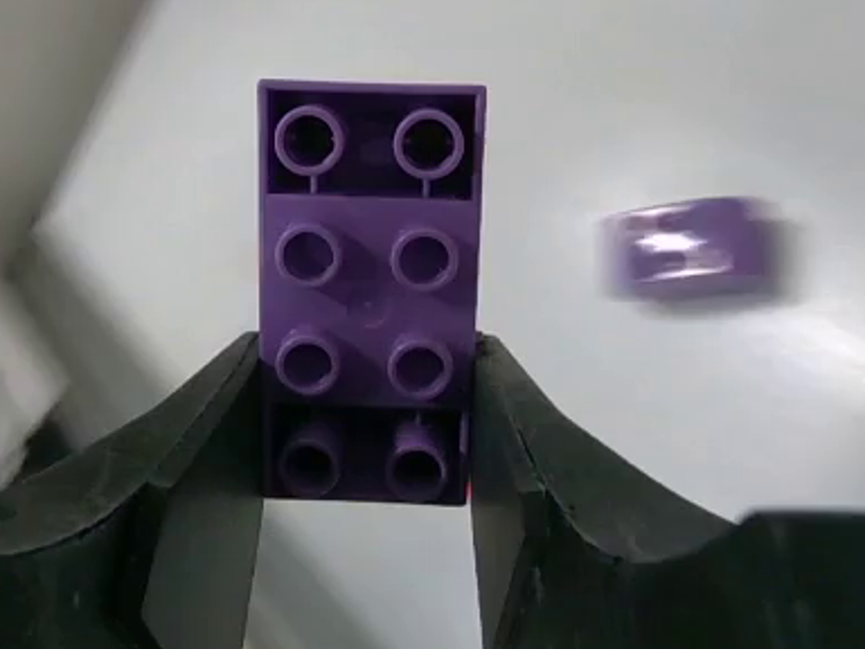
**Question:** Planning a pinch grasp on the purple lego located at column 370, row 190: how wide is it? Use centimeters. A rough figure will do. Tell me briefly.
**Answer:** Roughly 3 centimeters.

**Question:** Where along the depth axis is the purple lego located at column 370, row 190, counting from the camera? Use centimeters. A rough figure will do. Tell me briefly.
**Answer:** Approximately 13 centimeters.

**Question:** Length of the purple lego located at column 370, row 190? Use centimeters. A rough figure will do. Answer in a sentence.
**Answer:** That's around 6 centimeters.

